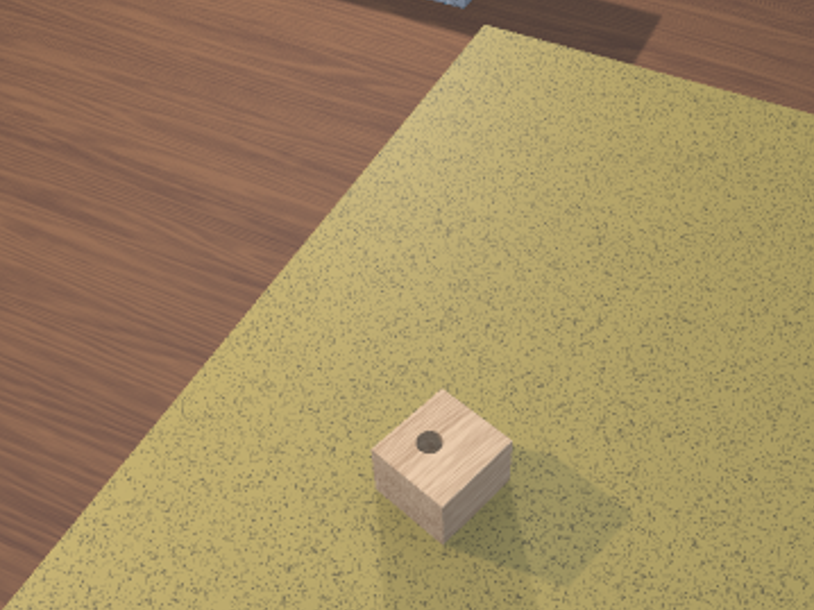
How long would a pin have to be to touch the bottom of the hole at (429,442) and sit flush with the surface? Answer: Approximately 22mm
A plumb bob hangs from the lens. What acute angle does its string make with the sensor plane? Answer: Approximately 48 degrees
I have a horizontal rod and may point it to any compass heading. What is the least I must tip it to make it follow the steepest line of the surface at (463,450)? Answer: Approximately 0 degrees
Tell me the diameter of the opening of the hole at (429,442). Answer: Approximately 18mm
